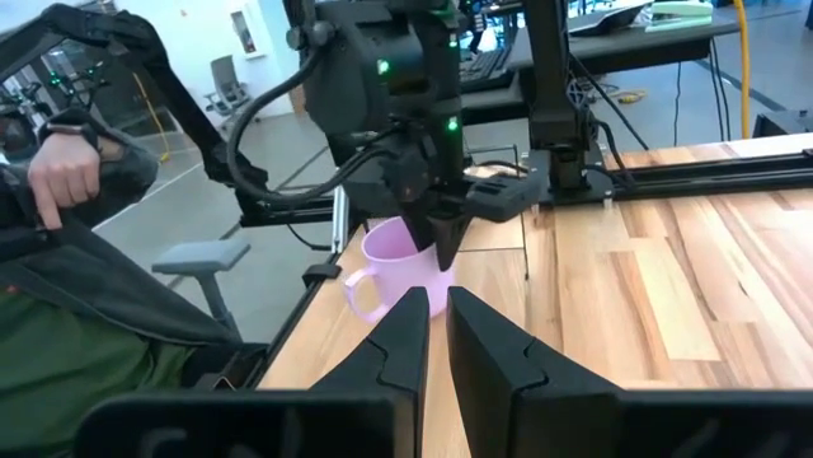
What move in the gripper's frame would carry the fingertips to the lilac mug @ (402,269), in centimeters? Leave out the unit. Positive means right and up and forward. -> (-1.2, -11.7, 26.4)
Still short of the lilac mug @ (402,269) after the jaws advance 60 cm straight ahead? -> No
